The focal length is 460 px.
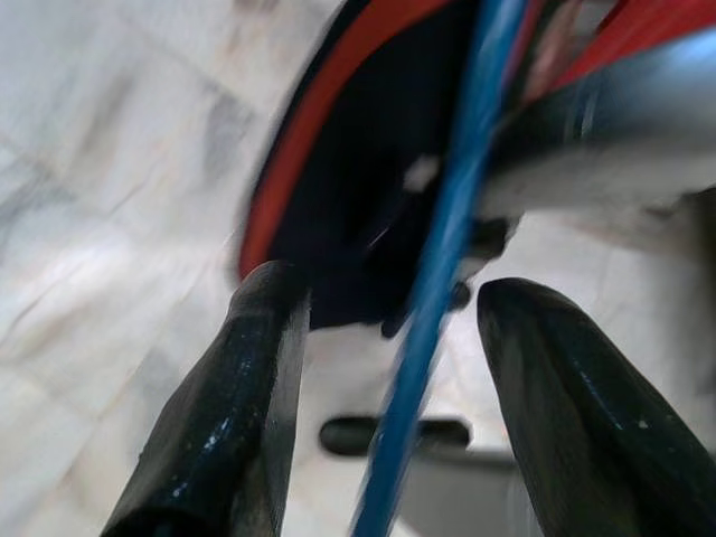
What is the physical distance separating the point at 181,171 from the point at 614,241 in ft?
2.750

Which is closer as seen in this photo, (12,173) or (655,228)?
(12,173)

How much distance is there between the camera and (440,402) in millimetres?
763

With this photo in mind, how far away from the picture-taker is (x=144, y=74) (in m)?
0.795

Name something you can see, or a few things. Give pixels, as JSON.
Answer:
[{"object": "blue hanger bar", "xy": [442, 281]}]

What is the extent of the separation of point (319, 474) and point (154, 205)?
50.8cm

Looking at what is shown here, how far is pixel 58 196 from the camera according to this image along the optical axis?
2.386ft

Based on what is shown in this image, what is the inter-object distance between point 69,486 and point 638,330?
1.006 meters

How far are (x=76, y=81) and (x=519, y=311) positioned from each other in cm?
92.7

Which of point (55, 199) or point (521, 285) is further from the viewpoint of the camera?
point (55, 199)

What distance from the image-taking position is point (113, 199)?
0.740 metres

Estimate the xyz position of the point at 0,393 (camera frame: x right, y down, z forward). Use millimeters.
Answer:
(-521, 179, 654)

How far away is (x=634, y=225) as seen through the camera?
922 mm

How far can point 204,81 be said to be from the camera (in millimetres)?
810

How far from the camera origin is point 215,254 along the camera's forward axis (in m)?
0.747

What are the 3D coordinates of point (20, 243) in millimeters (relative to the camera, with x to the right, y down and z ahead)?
(-530, -42, 703)

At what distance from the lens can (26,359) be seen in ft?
2.193

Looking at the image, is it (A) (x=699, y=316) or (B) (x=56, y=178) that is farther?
(A) (x=699, y=316)
